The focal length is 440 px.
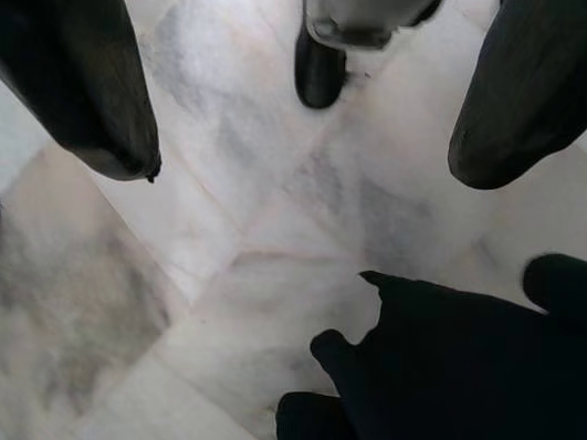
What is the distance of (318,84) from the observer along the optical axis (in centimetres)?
57.8

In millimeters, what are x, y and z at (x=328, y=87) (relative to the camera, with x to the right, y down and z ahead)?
(47, -174, 582)

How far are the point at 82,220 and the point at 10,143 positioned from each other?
0.463 ft

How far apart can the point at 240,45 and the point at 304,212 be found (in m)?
0.24

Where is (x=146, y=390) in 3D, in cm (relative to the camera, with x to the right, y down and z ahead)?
(-21.5, 25.0, 64.3)

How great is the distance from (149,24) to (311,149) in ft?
0.89

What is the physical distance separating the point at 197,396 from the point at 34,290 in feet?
0.91

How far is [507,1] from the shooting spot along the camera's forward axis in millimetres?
79

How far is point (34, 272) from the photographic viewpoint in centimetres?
62.1

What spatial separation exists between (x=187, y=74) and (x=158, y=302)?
0.32 meters

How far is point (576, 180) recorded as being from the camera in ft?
2.00

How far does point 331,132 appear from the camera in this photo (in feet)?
1.98

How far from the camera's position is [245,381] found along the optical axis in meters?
0.64

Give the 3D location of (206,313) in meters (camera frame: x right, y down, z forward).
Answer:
(-0.125, 0.134, 0.632)

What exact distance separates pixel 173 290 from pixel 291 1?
1.403 feet

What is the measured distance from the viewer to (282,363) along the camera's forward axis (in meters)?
0.64

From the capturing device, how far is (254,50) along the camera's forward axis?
0.59 meters

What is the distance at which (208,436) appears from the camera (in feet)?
2.15
